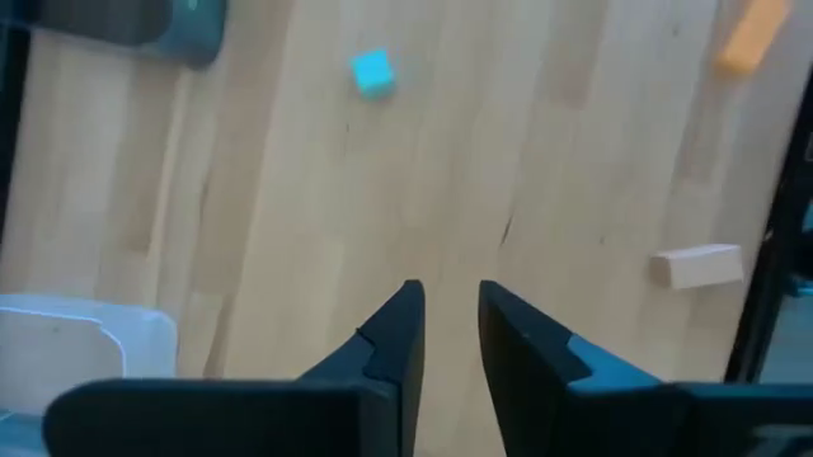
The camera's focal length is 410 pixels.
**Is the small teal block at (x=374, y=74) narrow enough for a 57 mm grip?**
Yes

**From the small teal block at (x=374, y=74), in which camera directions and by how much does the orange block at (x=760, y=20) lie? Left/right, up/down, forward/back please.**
Right 339 mm, up 50 mm and forward 5 mm

